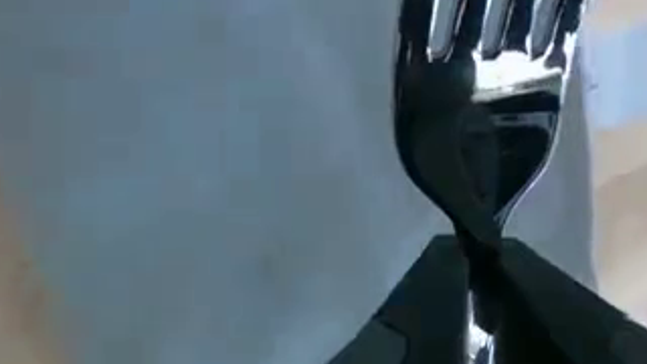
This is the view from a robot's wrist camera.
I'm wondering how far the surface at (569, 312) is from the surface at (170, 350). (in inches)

Just about 3.0 in.

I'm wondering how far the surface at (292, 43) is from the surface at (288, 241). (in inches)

Just about 1.5 in.

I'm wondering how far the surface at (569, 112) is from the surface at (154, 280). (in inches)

Just about 4.5 in.

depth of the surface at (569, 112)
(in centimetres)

Maybe 17.2 cm.

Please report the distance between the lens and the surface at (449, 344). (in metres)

It's 0.068 m away.

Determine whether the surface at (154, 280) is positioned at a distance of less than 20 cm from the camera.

yes

